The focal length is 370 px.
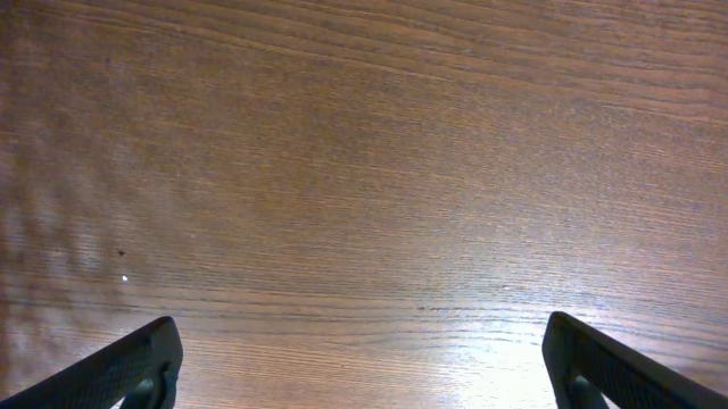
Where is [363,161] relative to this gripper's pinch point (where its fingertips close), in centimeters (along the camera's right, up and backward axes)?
(0.0, 5.8, -11.3)

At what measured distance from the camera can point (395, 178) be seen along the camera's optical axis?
0.211 metres

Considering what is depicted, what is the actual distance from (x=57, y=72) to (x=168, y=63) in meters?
0.057

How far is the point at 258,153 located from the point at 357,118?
2.28 inches

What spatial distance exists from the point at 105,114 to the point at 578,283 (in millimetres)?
295

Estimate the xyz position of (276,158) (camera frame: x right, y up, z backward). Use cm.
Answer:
(-4.9, 2.6, -20.5)

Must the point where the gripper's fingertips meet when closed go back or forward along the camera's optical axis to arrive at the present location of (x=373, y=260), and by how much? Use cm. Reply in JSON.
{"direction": "forward", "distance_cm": 12.8}

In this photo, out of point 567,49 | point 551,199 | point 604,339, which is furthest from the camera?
point 551,199

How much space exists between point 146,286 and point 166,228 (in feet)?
0.132

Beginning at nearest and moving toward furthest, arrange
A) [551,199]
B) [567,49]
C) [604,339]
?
[604,339], [567,49], [551,199]

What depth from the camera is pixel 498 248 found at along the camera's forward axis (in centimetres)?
22.6

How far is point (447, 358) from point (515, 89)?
0.173m

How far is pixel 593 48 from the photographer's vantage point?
19.8cm

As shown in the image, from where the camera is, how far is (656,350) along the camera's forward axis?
252 millimetres

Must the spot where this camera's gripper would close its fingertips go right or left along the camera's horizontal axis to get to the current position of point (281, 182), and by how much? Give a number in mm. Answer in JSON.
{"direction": "left", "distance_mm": 46}

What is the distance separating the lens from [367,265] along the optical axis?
22.4 centimetres

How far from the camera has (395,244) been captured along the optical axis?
22.2 centimetres

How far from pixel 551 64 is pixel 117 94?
0.232 metres

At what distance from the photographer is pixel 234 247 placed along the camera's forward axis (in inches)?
8.53

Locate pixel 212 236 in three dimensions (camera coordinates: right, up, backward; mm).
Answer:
(-89, -18, -214)

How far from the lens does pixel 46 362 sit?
230 mm

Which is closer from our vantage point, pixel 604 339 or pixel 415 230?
pixel 604 339

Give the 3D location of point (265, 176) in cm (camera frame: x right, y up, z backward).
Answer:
(-5.6, 1.6, -20.7)

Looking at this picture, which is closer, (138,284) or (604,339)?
(604,339)

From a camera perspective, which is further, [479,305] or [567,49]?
[479,305]

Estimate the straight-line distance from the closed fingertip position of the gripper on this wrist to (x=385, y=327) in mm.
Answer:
148

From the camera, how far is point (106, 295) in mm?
220
